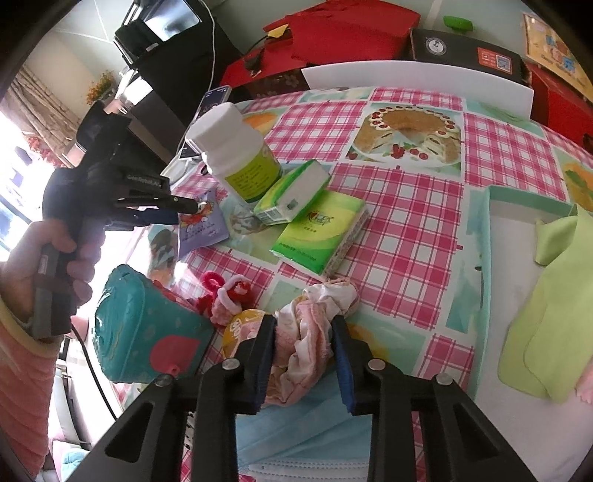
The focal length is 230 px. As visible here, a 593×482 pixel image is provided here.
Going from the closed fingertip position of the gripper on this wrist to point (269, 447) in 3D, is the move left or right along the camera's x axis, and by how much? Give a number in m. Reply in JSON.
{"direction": "left", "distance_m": 0.017}

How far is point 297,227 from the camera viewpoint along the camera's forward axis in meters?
0.161

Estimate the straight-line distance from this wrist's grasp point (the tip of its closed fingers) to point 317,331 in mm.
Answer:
25

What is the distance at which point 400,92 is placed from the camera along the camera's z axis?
218 mm

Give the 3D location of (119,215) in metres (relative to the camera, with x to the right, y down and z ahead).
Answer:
(-0.207, -0.052, 0.196)

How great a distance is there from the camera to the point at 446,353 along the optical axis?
106 millimetres

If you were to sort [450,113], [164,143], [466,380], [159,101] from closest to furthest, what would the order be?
[466,380]
[450,113]
[159,101]
[164,143]

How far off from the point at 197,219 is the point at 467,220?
0.263 meters

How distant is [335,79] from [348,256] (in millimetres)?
349

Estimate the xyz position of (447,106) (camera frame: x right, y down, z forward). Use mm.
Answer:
(174, -184, 181)

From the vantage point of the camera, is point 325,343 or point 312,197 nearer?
point 325,343

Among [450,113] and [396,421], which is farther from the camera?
[450,113]

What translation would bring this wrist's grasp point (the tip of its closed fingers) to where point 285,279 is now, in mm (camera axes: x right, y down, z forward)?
(-12, -23, 43)

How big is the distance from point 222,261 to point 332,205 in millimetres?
117

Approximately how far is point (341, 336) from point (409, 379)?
38 millimetres

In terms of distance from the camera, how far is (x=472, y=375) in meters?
0.087

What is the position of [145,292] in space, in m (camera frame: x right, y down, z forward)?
(-0.101, 0.020, 0.122)

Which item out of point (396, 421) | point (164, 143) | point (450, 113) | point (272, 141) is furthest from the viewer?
point (164, 143)

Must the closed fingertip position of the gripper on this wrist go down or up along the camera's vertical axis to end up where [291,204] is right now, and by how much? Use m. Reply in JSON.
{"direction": "up", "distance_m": 0.074}

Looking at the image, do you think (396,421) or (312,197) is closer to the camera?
(396,421)

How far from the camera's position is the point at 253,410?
64 mm

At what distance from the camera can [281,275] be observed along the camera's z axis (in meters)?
0.175

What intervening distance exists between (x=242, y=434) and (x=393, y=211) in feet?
0.591

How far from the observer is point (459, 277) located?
0.121m

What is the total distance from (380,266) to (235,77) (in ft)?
1.953

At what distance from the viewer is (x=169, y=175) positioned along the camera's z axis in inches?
14.15

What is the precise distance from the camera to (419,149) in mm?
175
